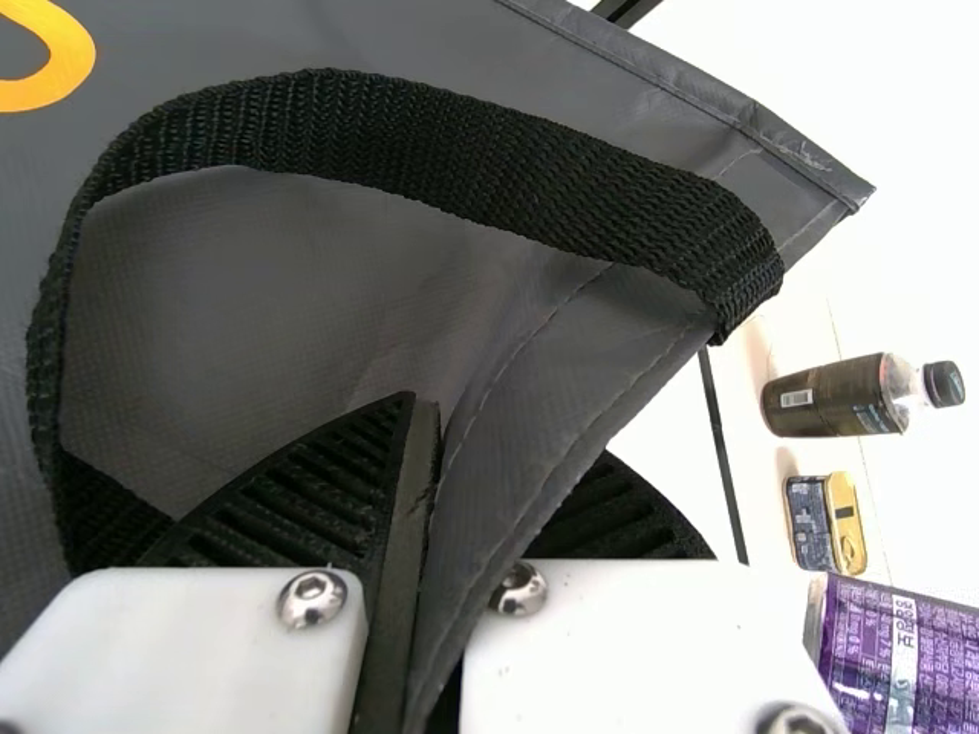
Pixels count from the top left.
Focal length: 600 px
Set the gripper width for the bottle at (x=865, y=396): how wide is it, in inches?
Roughly 2.8in.
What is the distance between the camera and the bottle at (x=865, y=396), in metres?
Around 0.541m.
